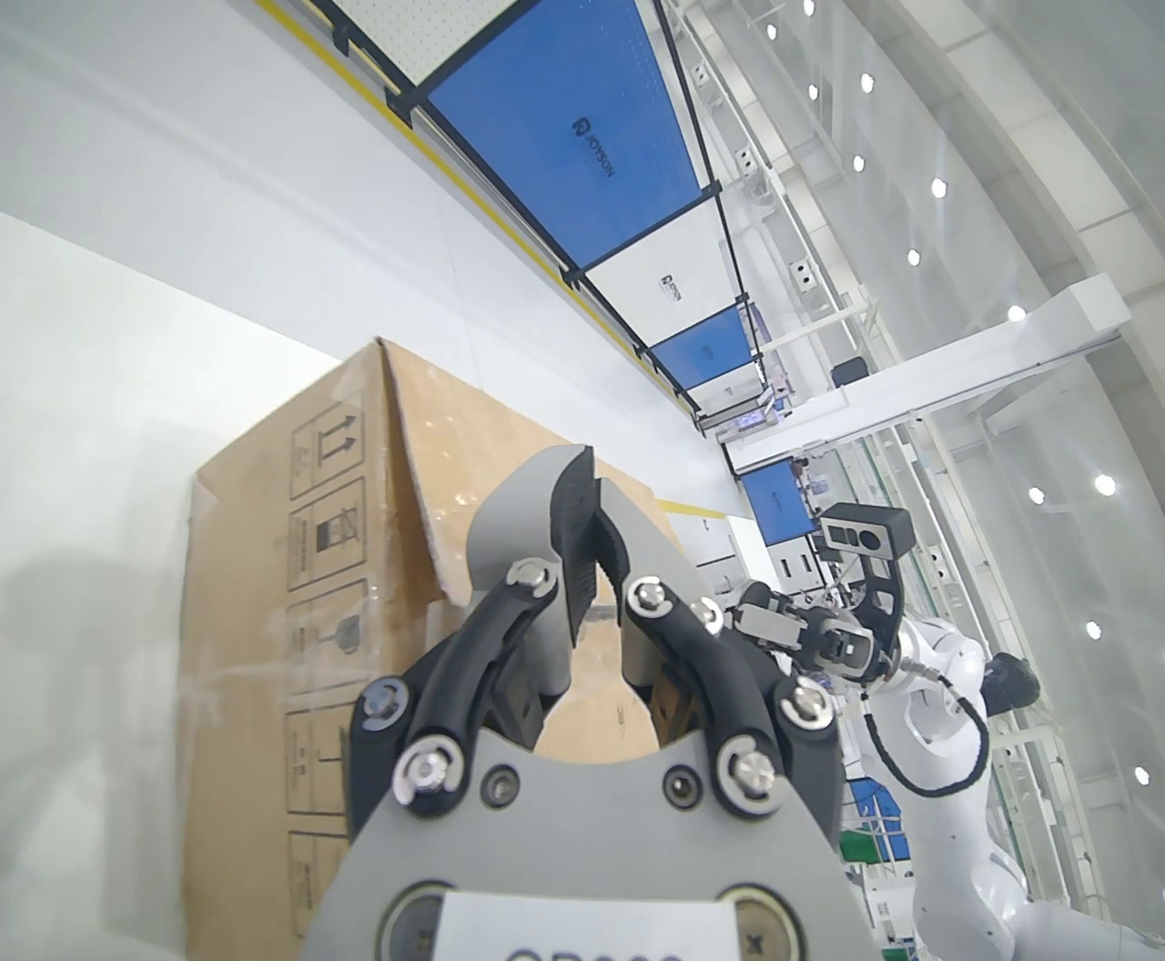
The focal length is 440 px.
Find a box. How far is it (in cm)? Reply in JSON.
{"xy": [272, 581], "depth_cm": 17.1}
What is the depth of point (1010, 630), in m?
5.500
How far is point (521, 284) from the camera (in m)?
2.334
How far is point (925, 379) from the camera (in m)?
5.253
